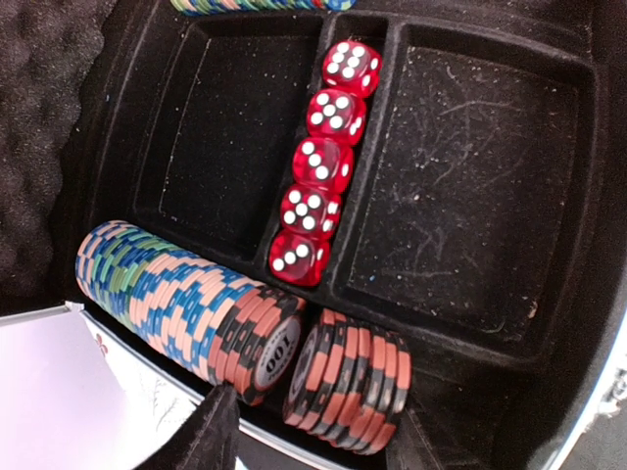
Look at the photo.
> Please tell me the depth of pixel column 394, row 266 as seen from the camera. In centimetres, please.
About 11.1 cm
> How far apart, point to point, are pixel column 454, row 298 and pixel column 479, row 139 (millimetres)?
About 54 mm
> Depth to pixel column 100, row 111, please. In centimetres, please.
About 12.2 cm
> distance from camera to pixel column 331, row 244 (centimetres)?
About 11.5 cm
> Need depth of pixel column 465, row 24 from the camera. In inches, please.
About 3.5 in
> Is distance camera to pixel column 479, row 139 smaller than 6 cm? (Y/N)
N
